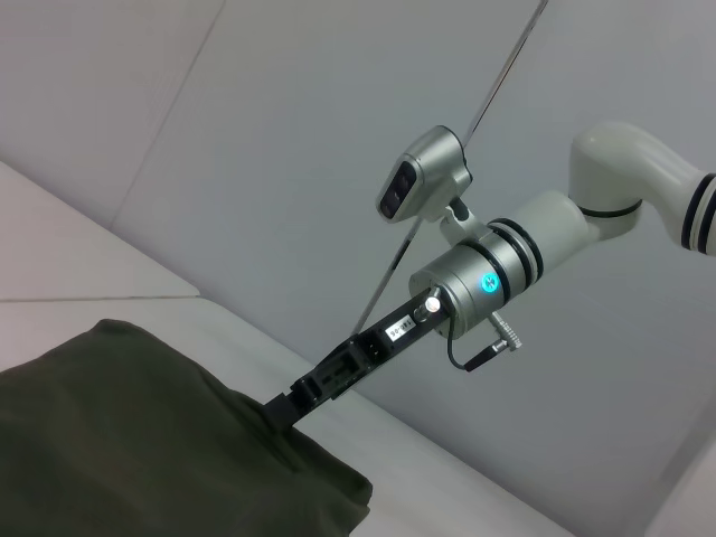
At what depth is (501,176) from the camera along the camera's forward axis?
2.710 feet

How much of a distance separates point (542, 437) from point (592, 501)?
87 millimetres

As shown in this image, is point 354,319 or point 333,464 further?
point 354,319

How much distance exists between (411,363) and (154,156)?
0.457m

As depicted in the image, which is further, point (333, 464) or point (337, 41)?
point (337, 41)

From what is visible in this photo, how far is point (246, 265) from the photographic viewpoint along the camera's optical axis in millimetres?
917

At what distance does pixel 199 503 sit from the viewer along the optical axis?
413mm

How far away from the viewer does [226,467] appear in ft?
1.486

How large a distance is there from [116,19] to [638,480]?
900 mm

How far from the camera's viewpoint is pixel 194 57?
939mm

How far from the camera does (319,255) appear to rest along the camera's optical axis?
88.8 centimetres

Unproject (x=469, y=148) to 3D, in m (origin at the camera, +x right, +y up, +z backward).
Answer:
(0.146, 0.153, -0.837)

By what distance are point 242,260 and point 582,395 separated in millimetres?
461

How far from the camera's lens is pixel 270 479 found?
1.518 feet

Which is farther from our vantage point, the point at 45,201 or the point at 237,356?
the point at 45,201

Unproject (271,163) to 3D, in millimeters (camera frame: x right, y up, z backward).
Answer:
(-105, 146, -908)

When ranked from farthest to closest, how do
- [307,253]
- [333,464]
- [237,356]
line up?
[307,253] > [237,356] > [333,464]

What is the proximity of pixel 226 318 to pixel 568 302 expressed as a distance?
42.1 centimetres

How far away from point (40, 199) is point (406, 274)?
19.84 inches

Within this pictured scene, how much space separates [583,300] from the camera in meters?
0.792

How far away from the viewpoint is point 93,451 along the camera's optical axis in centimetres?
41.2

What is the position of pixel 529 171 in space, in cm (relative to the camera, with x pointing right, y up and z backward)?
(21.4, 12.1, -81.7)

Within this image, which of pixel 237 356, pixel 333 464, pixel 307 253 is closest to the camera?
pixel 333 464
